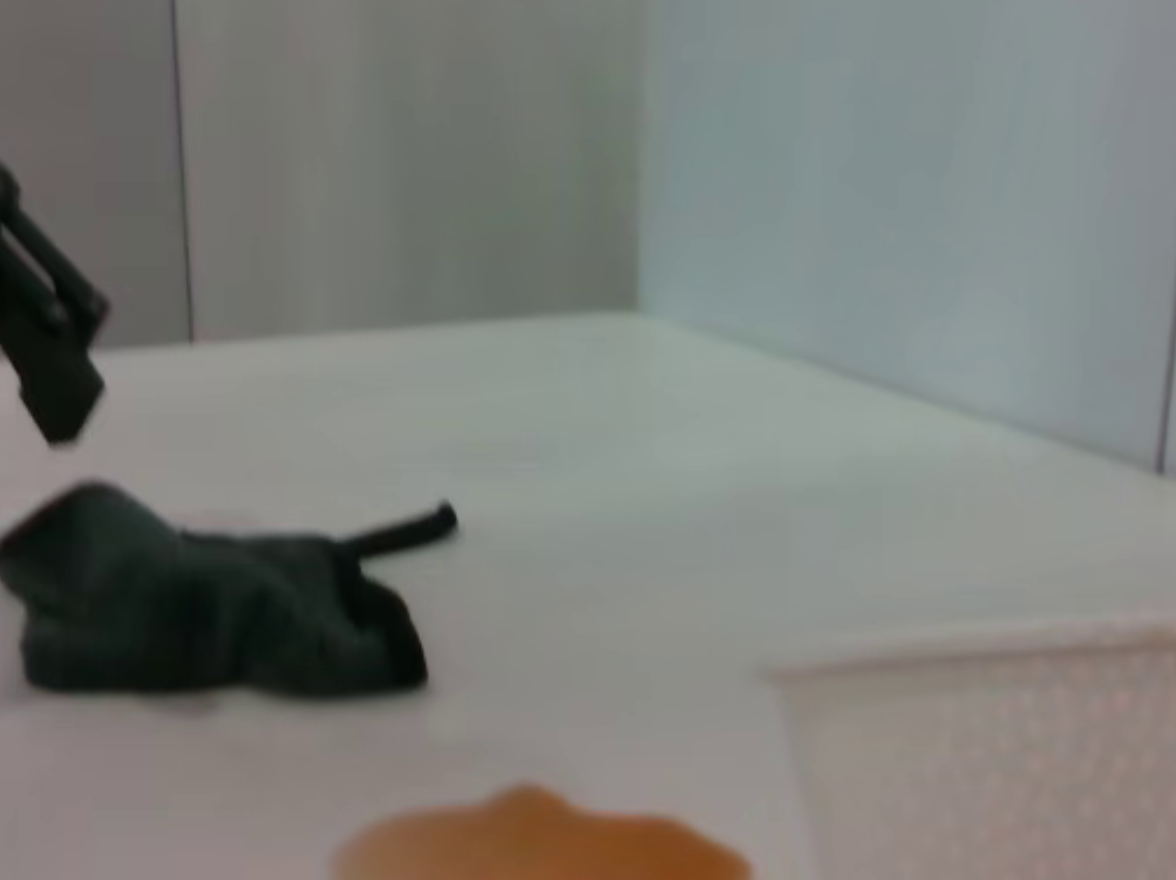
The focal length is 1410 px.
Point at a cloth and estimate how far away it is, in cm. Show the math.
Position in the image: (143, 606)
Edges: (4, 585), (398, 596)
Size in pixels = √((398 − 4)² + (596 − 585)²) = 394 px
Physical size ≈ 10.8 cm
Depth = focal length × physical size / size in pixels = 1410 × 10.8 / 394 = 38.6 cm
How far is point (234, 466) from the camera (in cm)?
53.7
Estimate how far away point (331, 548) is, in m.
0.403
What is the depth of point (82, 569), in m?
0.376
